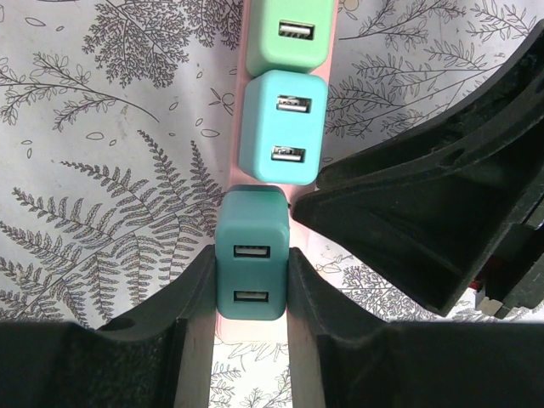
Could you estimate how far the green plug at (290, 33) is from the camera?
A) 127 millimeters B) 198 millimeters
A)
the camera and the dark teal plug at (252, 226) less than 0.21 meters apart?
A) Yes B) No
A)
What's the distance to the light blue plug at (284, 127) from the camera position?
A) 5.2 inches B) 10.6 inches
A)
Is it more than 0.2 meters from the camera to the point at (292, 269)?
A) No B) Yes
A)
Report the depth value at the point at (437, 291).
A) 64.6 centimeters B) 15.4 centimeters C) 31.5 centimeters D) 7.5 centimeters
B)
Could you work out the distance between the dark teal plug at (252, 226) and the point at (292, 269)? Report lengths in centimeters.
1.9 centimeters
